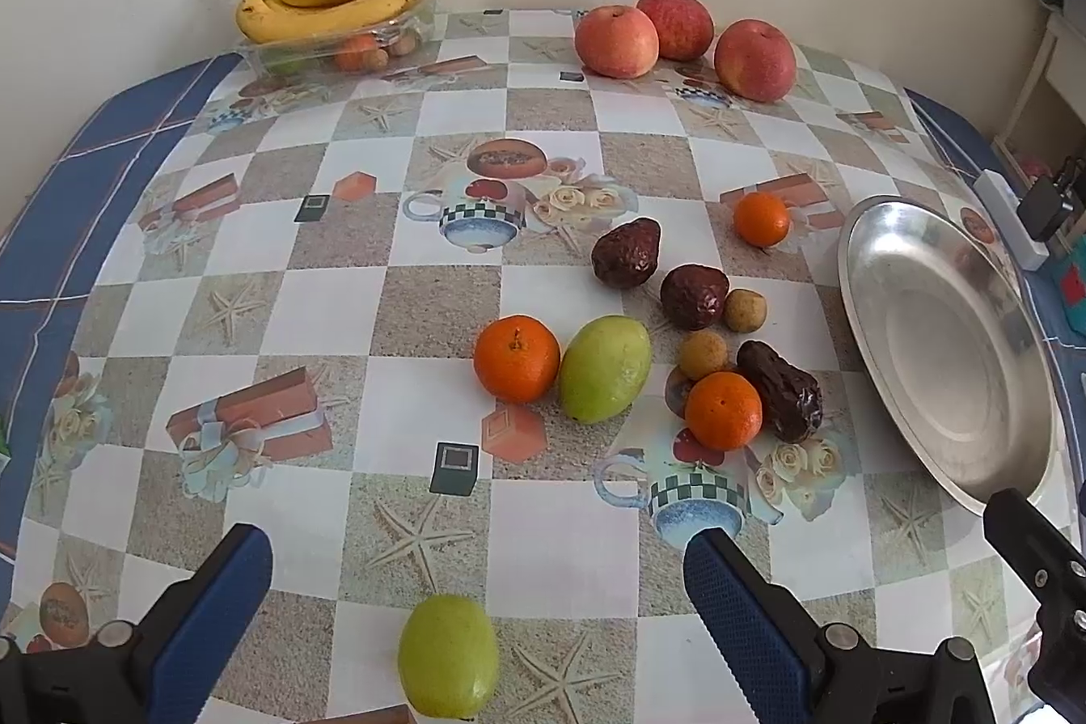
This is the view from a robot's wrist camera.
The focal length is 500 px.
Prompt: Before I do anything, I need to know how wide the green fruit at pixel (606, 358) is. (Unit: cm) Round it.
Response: 4

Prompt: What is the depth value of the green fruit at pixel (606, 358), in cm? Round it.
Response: 20

